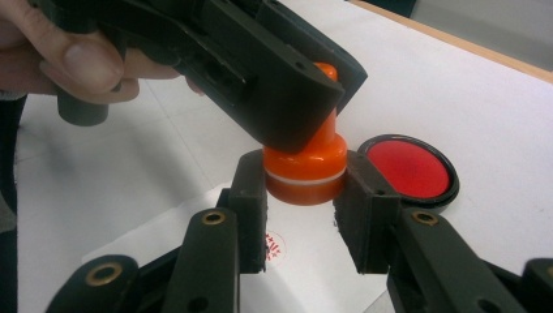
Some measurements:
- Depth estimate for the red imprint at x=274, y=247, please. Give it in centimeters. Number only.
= 16.1
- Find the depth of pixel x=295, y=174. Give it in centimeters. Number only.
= 7.2
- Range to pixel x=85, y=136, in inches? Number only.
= 8.6
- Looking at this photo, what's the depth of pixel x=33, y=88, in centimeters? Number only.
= 14.1
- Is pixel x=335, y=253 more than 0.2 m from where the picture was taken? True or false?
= False.
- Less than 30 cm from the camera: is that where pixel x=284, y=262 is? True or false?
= True.
